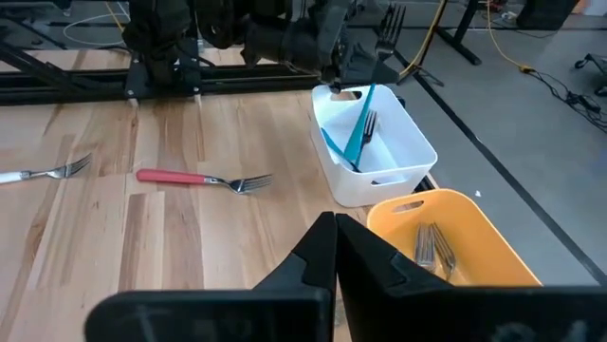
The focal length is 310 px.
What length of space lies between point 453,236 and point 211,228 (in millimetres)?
310

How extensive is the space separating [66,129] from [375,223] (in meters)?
0.486

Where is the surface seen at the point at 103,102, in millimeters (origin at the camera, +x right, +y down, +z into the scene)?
(-357, -119, 529)

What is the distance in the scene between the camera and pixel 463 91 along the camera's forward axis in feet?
8.015

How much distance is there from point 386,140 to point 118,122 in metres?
0.447

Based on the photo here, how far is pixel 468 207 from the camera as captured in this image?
371 mm

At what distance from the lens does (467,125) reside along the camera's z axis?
6.991 feet

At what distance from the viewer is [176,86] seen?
54.6cm

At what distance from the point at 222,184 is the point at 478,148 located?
1964 millimetres

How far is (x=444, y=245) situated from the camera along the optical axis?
393 mm

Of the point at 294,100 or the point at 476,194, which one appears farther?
the point at 476,194

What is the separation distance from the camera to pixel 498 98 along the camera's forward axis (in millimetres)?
2435

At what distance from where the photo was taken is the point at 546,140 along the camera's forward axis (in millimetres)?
2130

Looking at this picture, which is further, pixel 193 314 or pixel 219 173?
pixel 219 173

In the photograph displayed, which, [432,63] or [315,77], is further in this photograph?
[432,63]

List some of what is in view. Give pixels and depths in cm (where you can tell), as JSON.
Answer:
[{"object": "tines", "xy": [388, 25]}, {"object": "white bin", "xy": [408, 142], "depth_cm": 46.2}, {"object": "blue-handled fork", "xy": [372, 114], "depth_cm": 54.3}]

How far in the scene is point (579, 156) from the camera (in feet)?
6.709

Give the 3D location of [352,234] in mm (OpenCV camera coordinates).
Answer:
(12, 17, 85)
